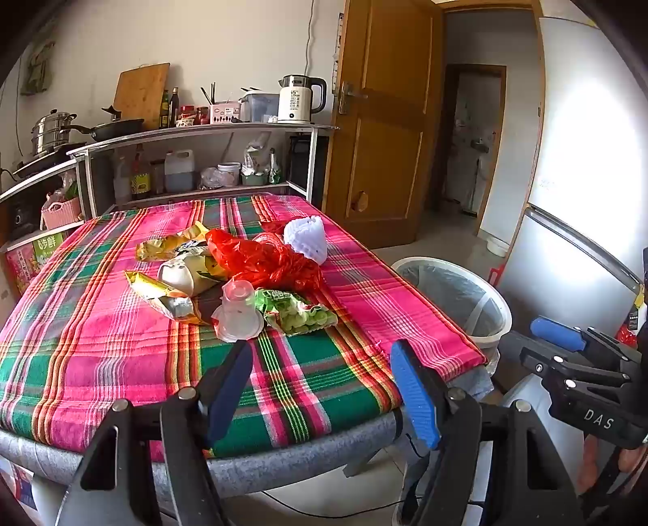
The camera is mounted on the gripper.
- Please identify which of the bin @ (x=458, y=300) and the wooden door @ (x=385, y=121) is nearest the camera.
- The bin
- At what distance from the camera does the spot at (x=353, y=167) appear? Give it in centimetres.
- Around 123.9 centimeters
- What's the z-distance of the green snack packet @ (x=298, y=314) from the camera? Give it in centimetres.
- Around 20.5 centimeters
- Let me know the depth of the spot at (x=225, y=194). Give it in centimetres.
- Around 122.4 centimeters
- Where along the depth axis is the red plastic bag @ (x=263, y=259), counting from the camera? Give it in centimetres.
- Around 22.9 centimeters
